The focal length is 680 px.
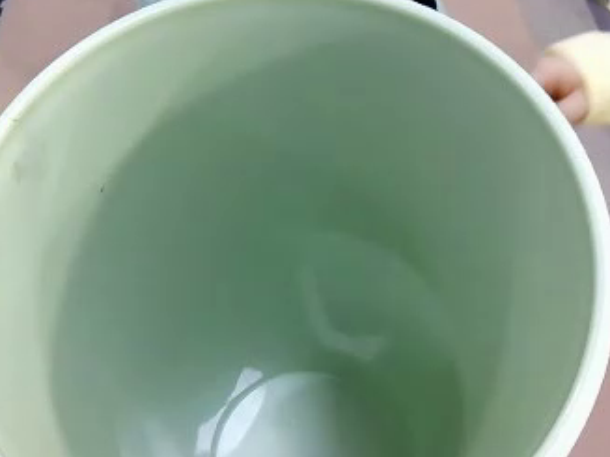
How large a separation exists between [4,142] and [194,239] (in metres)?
0.06

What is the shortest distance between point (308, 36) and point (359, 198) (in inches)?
1.64

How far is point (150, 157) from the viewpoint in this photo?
132 mm

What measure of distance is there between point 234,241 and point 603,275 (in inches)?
3.58

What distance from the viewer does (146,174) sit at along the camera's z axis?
134 millimetres

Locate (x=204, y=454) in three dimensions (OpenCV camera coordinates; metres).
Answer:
(-0.027, 0.062, 0.178)

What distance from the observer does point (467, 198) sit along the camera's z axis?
0.422ft

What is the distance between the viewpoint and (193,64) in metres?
0.12

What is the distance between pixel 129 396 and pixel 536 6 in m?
2.39

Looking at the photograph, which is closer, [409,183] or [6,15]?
[409,183]

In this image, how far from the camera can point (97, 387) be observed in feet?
0.45

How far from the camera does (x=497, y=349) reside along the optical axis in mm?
133

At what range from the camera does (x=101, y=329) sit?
0.14m

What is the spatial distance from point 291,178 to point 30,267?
2.35 inches

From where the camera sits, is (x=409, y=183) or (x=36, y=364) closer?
(x=36, y=364)

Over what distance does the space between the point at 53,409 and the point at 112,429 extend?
0.092 ft

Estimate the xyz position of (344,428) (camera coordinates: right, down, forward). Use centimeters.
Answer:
(1.1, 5.6, 18.5)

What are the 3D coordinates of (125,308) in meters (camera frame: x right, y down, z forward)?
(-0.040, 0.018, 0.146)

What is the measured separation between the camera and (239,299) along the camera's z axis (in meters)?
0.17

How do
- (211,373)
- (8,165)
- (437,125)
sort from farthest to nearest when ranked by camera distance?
(211,373) → (437,125) → (8,165)

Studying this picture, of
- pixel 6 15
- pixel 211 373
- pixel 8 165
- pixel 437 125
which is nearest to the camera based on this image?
pixel 8 165

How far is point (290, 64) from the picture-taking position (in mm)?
125
